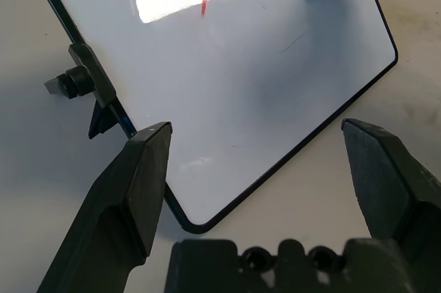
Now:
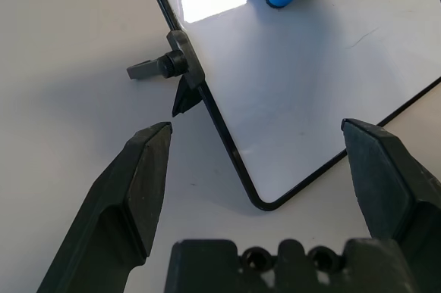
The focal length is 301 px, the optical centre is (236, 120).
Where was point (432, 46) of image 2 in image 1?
[368, 45]
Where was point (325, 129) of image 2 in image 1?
[261, 138]
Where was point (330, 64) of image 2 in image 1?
[263, 70]
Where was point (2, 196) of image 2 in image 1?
out of view
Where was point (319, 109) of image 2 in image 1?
[254, 117]
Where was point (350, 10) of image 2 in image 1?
[281, 12]
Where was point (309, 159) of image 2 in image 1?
[245, 171]
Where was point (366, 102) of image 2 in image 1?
[303, 106]
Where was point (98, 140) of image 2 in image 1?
[21, 162]
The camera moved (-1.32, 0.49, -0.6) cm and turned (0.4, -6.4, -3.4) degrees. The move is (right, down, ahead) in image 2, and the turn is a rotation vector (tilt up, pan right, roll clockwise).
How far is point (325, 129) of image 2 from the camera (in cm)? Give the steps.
In image 1: (261, 138)
Lens distortion: small
With the camera's turn undone = (261, 138) rotated by (-0.4, 6.4, 3.4) degrees = (294, 143)
Parallax in x = 294 - 325 = -31 px
Pixels from centre = 294 - 236 = 58 px
Depth = (focal length · move right - pixels from centre · move ahead) / parallax = (301 · (-1.32) - 58 · (-0.6)) / (-31) = (-397.32 - (-34.8)) / (-31) = -362.52 / (-31) = 11.7 cm
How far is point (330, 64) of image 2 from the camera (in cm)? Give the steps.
In image 1: (263, 70)
Lens distortion: small
With the camera's turn undone = (263, 70) rotated by (-0.4, 6.4, 3.4) degrees = (300, 74)
Parallax in x = 300 - 330 = -30 px
Pixels from centre = 300 - 236 = 64 px
Depth = (focal length · move right - pixels from centre · move ahead) / parallax = (301 · (-1.32) - 64 · (-0.6)) / (-30) = (-397.32 - (-38.4)) / (-30) = -358.92 / (-30) = 12.0 cm
